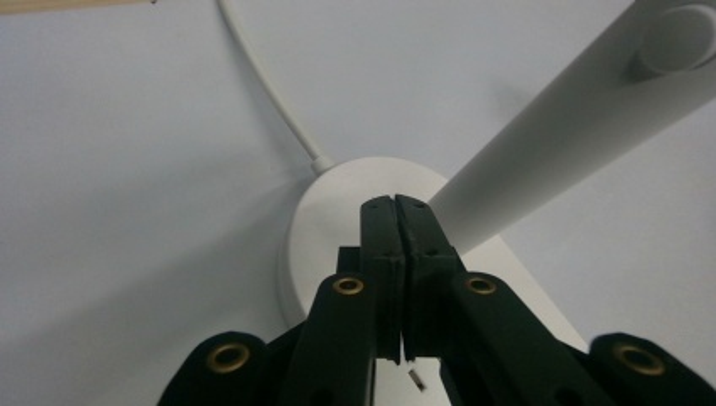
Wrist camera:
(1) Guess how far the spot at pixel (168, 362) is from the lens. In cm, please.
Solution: 13.1 cm.
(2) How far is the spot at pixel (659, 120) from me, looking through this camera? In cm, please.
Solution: 6.6 cm.
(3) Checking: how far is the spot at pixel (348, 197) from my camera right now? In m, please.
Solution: 0.153 m.
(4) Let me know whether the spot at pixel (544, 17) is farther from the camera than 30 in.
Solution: No.
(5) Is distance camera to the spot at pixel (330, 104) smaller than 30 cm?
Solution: Yes.
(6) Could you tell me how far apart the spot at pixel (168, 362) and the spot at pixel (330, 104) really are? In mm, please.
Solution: 154 mm.
